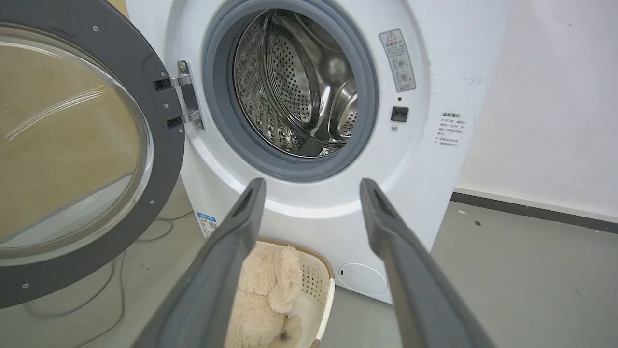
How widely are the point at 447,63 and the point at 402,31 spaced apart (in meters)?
0.069

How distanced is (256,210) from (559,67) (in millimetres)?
889

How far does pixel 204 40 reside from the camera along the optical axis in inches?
16.20

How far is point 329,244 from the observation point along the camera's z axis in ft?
1.704

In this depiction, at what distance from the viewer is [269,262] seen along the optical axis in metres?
0.507

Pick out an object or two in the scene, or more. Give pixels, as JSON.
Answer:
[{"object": "thin cable", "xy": [91, 299]}]

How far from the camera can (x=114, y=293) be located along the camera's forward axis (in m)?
0.624

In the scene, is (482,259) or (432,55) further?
(482,259)

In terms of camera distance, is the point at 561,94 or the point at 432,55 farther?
the point at 561,94

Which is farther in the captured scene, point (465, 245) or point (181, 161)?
point (465, 245)

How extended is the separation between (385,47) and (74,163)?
0.478m

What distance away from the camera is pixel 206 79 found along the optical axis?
447mm

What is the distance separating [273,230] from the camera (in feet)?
1.864

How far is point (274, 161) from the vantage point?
515 millimetres

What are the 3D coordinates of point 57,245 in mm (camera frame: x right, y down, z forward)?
(-363, 104, 325)

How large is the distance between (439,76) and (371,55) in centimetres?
9.5

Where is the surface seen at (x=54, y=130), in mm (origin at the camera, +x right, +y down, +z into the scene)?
(-351, -59, 311)

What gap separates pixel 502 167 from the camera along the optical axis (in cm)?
76.3
